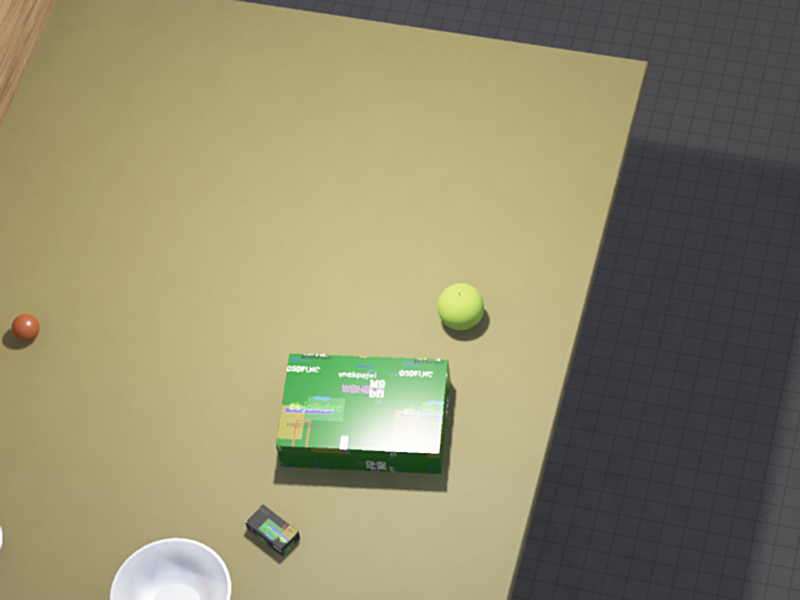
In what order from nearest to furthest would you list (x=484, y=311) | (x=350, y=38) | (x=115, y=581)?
(x=115, y=581)
(x=484, y=311)
(x=350, y=38)

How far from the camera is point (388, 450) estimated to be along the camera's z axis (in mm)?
3111

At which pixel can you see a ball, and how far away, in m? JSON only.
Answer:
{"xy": [25, 327], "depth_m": 3.306}

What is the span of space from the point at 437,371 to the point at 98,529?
1.749 feet

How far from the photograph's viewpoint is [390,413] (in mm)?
3145

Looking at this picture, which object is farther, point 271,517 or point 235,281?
point 235,281

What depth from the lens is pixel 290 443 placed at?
3130 mm

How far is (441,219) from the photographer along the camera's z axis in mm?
3403

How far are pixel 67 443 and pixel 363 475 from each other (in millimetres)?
441

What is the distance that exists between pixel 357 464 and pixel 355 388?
11.0cm

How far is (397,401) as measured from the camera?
3155 millimetres

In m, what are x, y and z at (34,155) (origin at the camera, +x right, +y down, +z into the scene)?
(-0.585, -0.231, 3.539)

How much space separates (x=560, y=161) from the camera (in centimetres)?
344.7

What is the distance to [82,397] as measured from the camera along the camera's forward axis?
327.5 cm

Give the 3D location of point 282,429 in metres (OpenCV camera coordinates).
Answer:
(-0.167, 0.184, 3.144)

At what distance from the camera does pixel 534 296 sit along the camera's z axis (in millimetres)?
3310

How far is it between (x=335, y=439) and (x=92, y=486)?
1.195ft

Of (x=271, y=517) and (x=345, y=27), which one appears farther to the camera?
(x=345, y=27)
